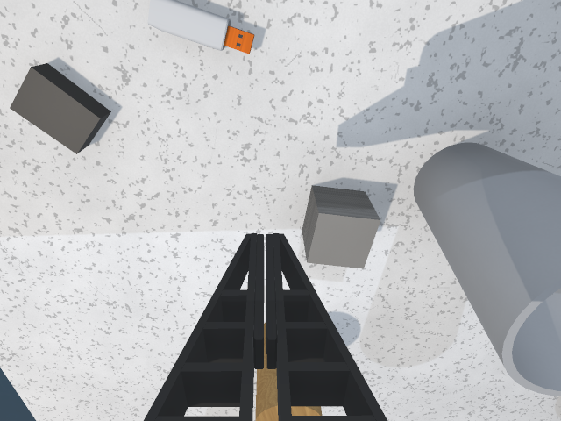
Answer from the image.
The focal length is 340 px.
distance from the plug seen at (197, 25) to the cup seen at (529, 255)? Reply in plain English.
Somewhere around 150 millimetres.
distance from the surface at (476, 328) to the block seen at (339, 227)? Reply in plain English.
Somewhere around 167 millimetres.
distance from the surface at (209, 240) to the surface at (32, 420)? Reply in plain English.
Somewhere around 2186 millimetres.
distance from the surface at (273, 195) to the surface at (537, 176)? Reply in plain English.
Somewhere around 122 millimetres.
